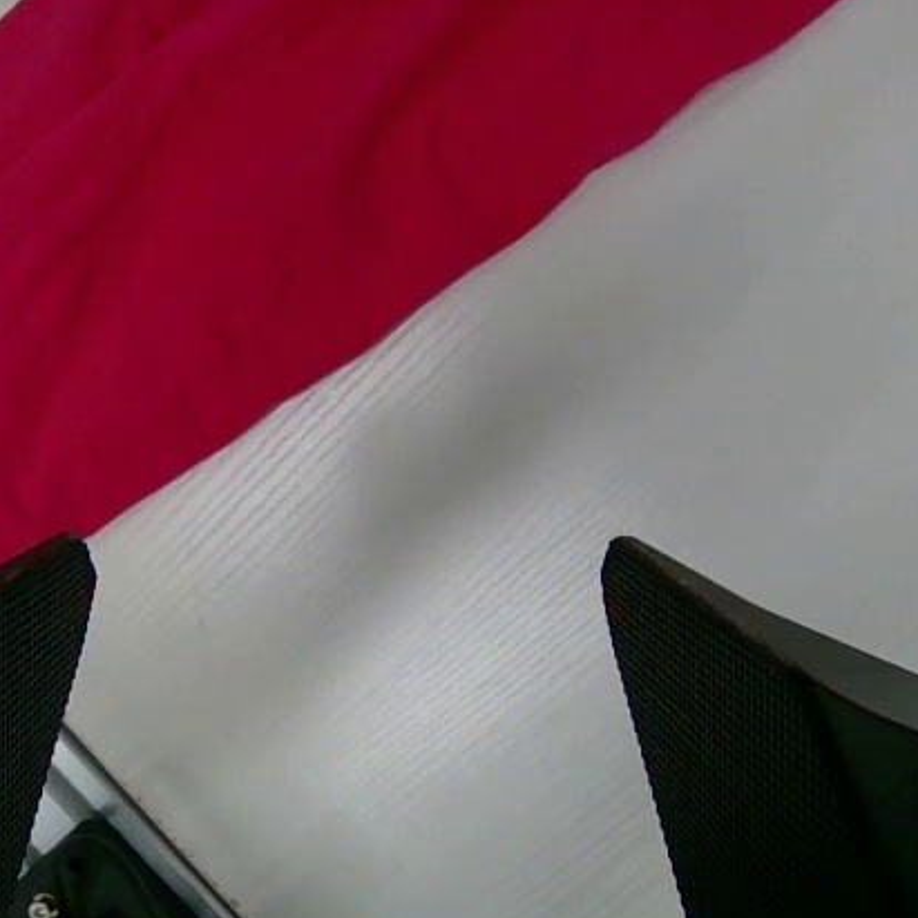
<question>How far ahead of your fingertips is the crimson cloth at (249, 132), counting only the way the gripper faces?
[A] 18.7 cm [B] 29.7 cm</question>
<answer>A</answer>
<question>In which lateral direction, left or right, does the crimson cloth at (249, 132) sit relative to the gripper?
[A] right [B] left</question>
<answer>B</answer>
